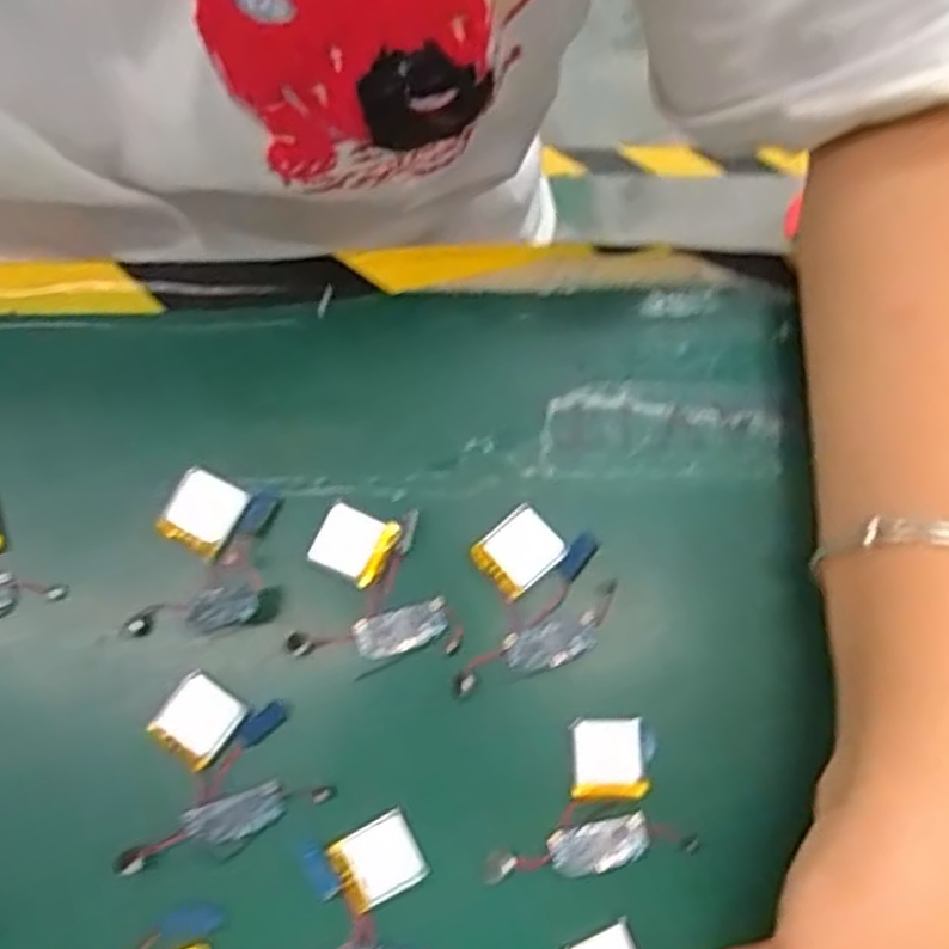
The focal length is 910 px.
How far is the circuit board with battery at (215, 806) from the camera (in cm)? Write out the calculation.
Edges: (283, 702), (119, 874)
Physical span: about 7.3 cm
Span in pixels = sqrt((283 - 119)^2 + (874 - 702)^2) = 238 px
Distance from the camera = focal length * physical span / span in pixels = 910 * 7.3 / 238 = 27.9 cm
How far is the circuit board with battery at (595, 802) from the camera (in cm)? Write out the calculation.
Edges: (497, 851), (694, 851)
Physical span: about 6.0 cm
Span in pixels = 694 - 497 = 197 px
Distance from the camera = focal length * physical span / span in pixels = 910 * 6.0 / 197 = 27.7 cm
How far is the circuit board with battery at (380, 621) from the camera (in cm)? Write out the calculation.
Edges: (285, 639), (463, 639)
Physical span: about 5.7 cm
Span in pixels = 463 - 285 = 178 px
Distance from the camera = focal length * physical span / span in pixels = 910 * 5.7 / 178 = 29.1 cm
